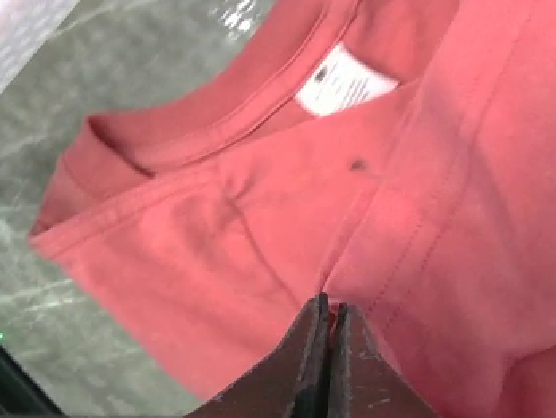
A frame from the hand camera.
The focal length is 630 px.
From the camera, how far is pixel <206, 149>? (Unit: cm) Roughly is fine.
26

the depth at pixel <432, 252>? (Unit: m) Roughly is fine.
0.18

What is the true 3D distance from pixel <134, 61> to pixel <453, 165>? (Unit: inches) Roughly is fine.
6

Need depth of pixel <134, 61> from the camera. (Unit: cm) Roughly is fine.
26

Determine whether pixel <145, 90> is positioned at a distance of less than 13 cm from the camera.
no

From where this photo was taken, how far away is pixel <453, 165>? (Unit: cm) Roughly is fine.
18

